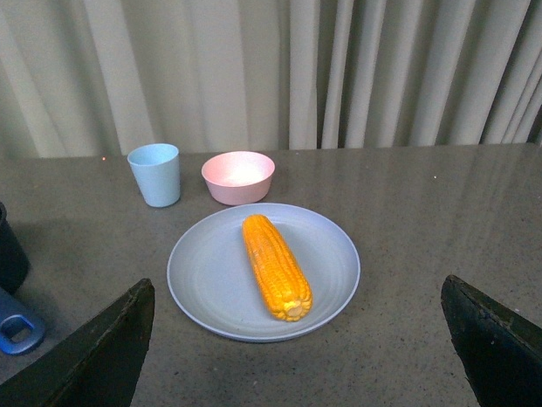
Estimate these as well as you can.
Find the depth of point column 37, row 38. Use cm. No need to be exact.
~59 cm
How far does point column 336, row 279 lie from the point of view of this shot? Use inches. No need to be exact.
~16 in
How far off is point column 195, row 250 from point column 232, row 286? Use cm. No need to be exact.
~7 cm
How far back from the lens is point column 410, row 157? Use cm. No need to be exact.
~69 cm
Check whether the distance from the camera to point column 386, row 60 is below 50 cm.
no
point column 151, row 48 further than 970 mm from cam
no
